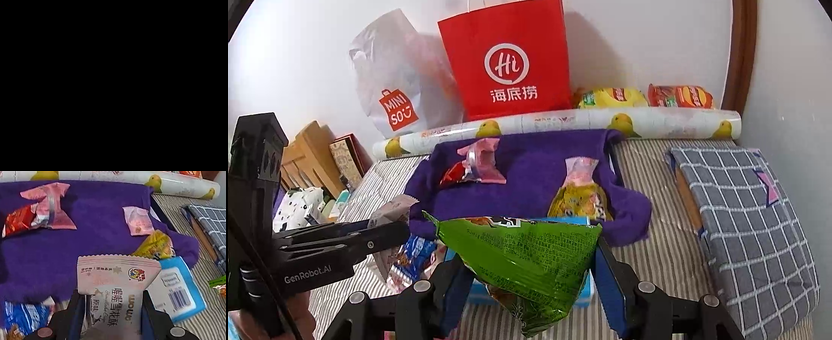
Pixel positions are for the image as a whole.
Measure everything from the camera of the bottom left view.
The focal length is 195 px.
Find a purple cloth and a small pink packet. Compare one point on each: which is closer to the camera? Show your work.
Purple cloth: pixel (50, 245), depth ~ 28.5 cm
Small pink packet: pixel (137, 221), depth ~ 35.5 cm
Comparison: 28.5 < 35.5
Closer to the camera: purple cloth
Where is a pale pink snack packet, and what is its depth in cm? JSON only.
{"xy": [113, 298], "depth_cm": 10.2}
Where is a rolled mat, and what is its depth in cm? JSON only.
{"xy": [57, 175], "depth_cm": 33.1}
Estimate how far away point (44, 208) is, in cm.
26.9
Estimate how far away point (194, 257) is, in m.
0.324
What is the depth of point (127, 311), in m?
0.102
